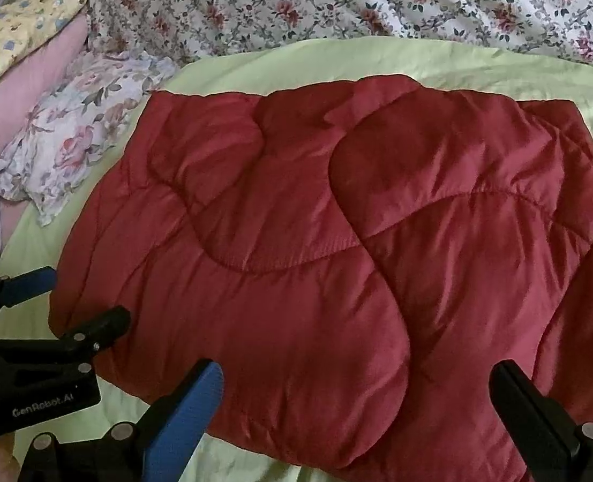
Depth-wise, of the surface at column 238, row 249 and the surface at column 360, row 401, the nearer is the surface at column 360, row 401.
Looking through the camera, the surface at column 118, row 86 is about 56.8 centimeters away.
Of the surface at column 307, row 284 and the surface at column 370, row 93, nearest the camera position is the surface at column 307, row 284.
